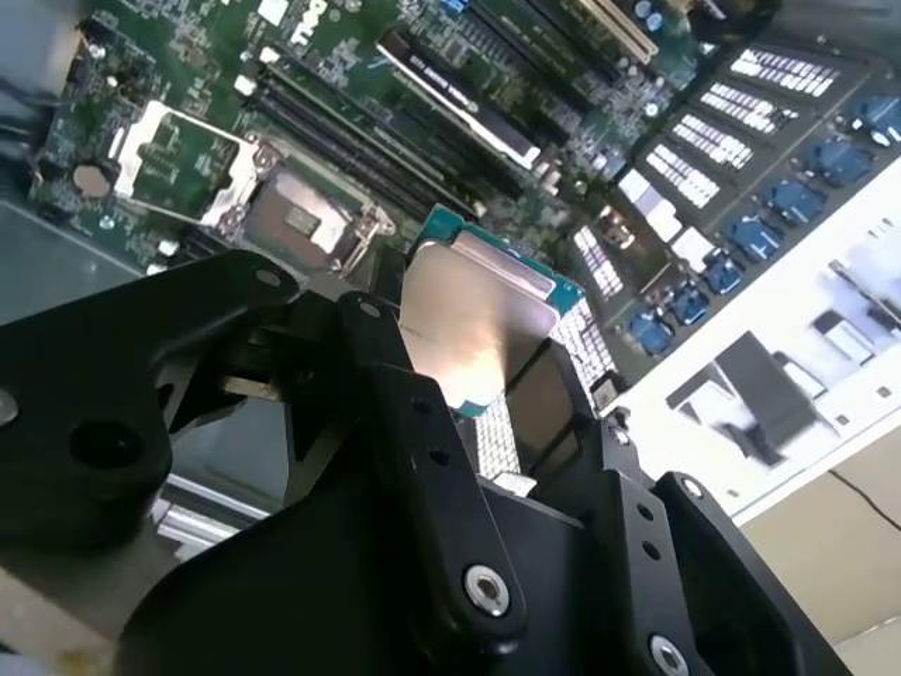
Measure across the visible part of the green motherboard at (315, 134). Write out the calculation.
Physical size: about 34.8 cm
Endpoints: (49, 134), (644, 134)
Size in the image = 644 - 49 = 595 px
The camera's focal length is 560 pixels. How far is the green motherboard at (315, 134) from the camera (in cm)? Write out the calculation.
Distance from the camera = focal length * physical size / size in the image = 560 * 34.8 / 595 = 32.8 cm
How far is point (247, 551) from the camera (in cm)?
6.3
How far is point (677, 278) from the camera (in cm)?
25.8
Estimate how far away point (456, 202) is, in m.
0.34
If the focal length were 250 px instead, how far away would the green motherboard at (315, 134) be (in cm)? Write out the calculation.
Distance from the camera = focal length * physical size / size in the image = 250 * 34.8 / 595 = 14.6 cm
